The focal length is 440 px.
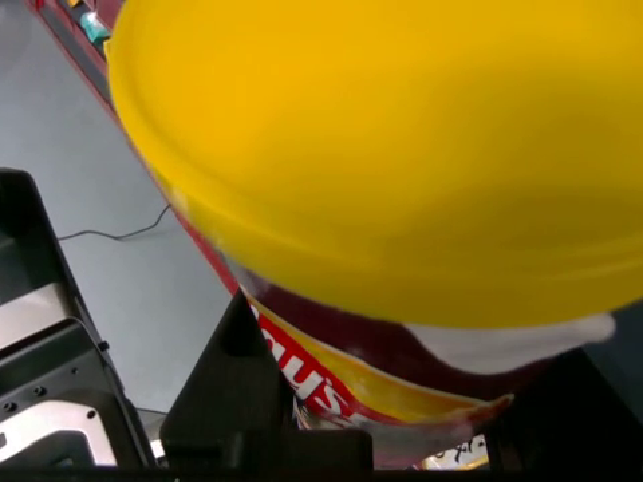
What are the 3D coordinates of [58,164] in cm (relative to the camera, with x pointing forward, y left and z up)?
(164.8, 96.6, 28.3)

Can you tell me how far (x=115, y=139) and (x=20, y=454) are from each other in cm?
148.1

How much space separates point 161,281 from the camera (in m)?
1.357

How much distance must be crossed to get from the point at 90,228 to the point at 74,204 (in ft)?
0.439

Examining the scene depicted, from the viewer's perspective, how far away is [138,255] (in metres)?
1.416

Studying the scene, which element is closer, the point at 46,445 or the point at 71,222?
the point at 46,445

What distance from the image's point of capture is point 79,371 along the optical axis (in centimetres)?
42.5

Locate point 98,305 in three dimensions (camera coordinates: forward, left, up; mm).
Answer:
(1356, 675, -198)

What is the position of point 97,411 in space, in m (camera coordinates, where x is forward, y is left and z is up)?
(0.396, 0.198, -0.151)

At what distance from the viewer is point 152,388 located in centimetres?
120.7

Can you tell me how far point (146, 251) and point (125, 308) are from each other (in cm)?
19.2

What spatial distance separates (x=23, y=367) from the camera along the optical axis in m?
0.419

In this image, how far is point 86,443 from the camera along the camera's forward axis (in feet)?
1.243

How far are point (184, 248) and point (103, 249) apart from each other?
0.918 ft

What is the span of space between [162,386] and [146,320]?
20.5cm

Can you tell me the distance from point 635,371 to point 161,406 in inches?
46.69

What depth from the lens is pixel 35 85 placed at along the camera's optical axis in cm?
190.1

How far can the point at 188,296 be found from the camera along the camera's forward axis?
1.318 metres

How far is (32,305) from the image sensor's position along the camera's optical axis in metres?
0.441

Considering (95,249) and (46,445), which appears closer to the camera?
(46,445)
